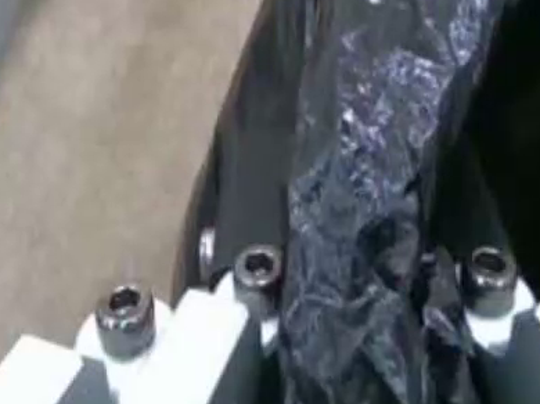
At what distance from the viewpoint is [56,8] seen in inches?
27.60

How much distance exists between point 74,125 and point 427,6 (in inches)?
22.80

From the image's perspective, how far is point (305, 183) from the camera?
0.321 ft

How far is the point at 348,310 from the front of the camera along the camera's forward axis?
9.1 cm

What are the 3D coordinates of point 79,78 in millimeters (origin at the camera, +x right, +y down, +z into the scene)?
(-188, -93, 665)

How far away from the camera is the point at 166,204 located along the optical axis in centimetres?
60.7

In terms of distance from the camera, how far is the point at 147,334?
0.328 ft

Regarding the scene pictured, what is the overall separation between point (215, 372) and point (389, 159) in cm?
3.3

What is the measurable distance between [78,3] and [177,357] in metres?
0.668

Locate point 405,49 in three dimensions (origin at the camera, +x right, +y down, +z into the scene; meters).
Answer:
(0.020, -0.017, 0.101)

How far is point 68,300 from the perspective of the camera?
1.865 ft

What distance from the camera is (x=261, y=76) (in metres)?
0.126

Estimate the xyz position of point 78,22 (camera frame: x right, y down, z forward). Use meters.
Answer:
(-0.199, -0.140, 0.695)

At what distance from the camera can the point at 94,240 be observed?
0.592 meters

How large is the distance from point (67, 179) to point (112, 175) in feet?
0.134

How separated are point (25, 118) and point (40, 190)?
0.066 meters

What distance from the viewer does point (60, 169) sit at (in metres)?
0.621
